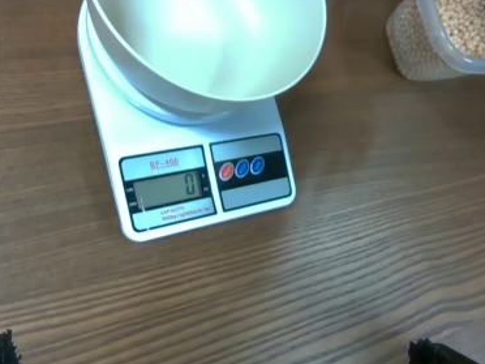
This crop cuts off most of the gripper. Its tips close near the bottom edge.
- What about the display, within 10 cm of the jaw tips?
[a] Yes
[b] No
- [b]
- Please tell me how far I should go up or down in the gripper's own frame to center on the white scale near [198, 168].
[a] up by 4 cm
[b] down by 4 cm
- [b]
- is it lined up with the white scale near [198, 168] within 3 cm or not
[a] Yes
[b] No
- [b]
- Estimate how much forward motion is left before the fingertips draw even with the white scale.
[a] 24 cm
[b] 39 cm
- [a]
